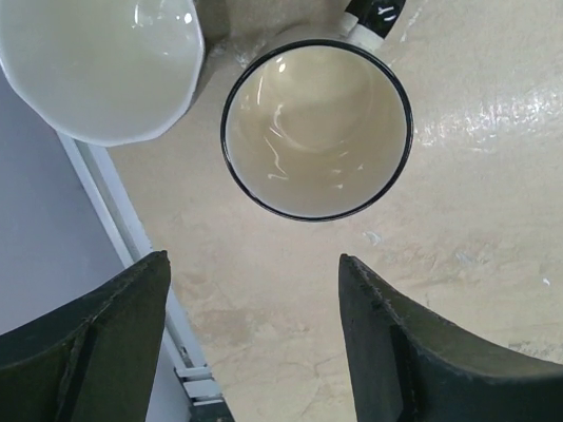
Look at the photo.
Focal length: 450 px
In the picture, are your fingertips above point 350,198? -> No.
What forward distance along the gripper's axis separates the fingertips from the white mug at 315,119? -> 14.9 centimeters.
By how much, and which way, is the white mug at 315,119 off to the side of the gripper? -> Right by 3.3 centimeters.
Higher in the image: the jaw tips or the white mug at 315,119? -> The white mug at 315,119.
